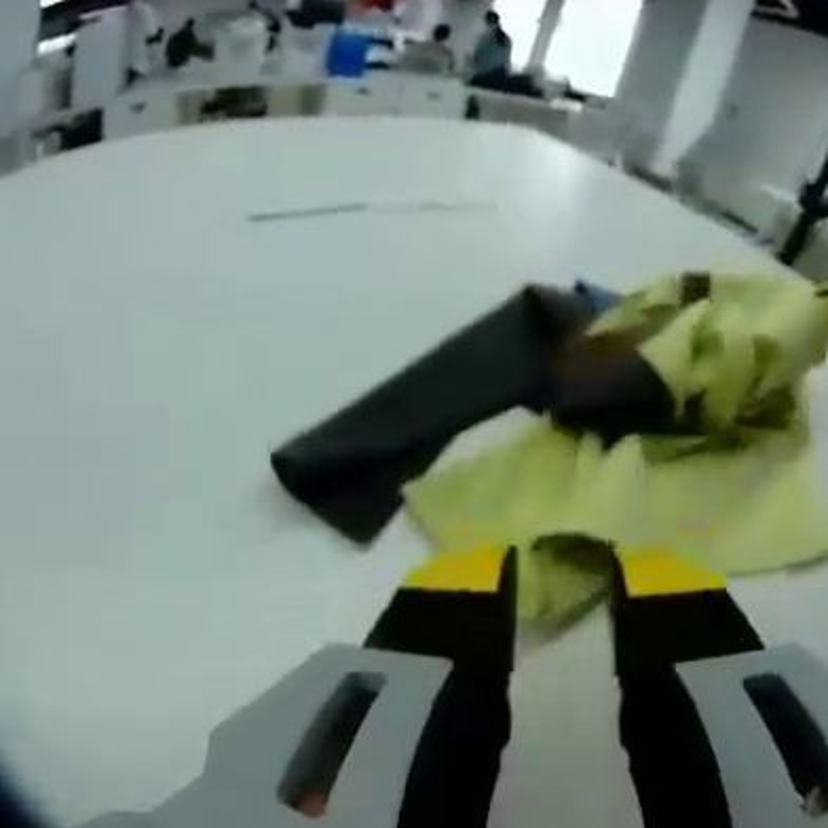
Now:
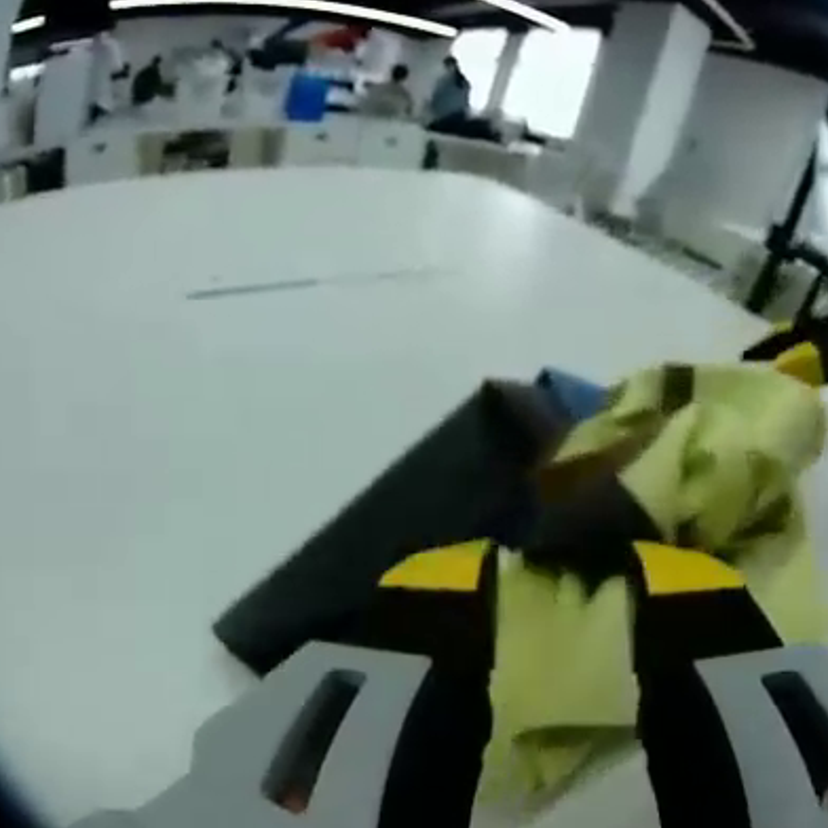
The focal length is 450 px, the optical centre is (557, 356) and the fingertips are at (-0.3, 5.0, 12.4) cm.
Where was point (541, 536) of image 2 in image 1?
[569, 398]
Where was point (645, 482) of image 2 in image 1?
[661, 355]
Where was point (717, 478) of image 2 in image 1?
[724, 359]
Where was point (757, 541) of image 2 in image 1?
[762, 433]
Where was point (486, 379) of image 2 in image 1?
[527, 284]
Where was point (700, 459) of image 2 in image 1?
[709, 339]
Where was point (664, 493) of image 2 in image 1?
[677, 367]
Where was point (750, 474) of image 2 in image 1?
[754, 355]
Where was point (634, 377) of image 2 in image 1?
[657, 282]
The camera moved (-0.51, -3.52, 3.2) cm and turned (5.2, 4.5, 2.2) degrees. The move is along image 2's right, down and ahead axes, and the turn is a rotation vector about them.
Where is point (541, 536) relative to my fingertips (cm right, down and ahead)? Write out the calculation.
Same point in image 1: (569, 398)
Lens distortion: too large to triangulate
Depth ≈ 18.7 cm
Right of the camera ≈ -0.7 cm
Down from the camera ≈ 7.9 cm
From the fingertips = (right, down, depth) − fingertips = (-0.7, 7.9, 18.7) − (-0.3, 5.0, 12.4) = (-0.4, 2.9, 6.3) cm
Would closing now pinch that exact spot? no
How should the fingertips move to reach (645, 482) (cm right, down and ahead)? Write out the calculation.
Same point in image 1: (661, 355)
Lens distortion: small
Corrected for the turn = (661, 355) rotated by (-5.2, -4.5, -2.2) degrees = (625, 392)
Parallax in y = 392 − 482 = -90 px
Pixels from centre = 392 − 356 = 36 px
Depth = (focal length × move down − pixels from centre × move ahead) / parallax = (450 × (-3.52) − 36 × 3.2) / (-90) = (-1584 − 115.2) / (-90) = -1699.2 / (-90) = 18.9 cm
Right of the camera ≈ 3.8 cm
Down from the camera ≈ 5.5 cm
From the fingertips = (right, down, depth) − fingertips = (3.8, 5.5, 18.9) − (-0.3, 5.0, 12.4) = (4.1, 0.5, 6.5) cm
Would closing now pinch that exact spot? no
